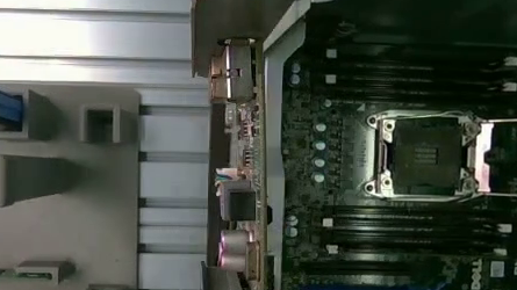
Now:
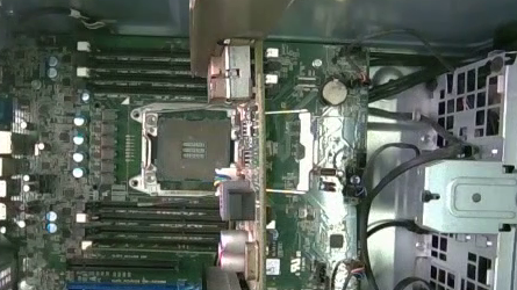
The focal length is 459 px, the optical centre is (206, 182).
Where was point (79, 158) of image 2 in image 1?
[321, 163]
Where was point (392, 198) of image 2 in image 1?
out of view
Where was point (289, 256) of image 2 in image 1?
[513, 259]
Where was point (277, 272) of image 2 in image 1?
[501, 274]
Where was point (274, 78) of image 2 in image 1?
[514, 85]
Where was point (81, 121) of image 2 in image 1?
[324, 127]
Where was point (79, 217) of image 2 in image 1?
[326, 221]
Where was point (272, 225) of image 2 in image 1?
[502, 229]
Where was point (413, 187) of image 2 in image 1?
out of view
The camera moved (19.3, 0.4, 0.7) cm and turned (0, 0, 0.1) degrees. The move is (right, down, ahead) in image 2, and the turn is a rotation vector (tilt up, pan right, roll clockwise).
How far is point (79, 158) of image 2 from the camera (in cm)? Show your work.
In image 1: (321, 163)
Lens distortion: small
With the camera's turn undone = (321, 163) rotated by (0, 0, -0.1) degrees = (321, 163)
Disparity in x = 321 - 79 = 242 px
Pixels from centre = 321 - 206 = 115 px
Depth = (focal length * move right - pixels from centre * move ahead) / disparity = (459 * 19.3 - 115 * 0.7) / 242 = (8858.7 - 80.5) / 242 = 8778.2 / 242 = 36.3 cm
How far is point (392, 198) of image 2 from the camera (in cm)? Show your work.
In image 1: out of view, so can't triangulate
Depth ≈ 39.1 cm
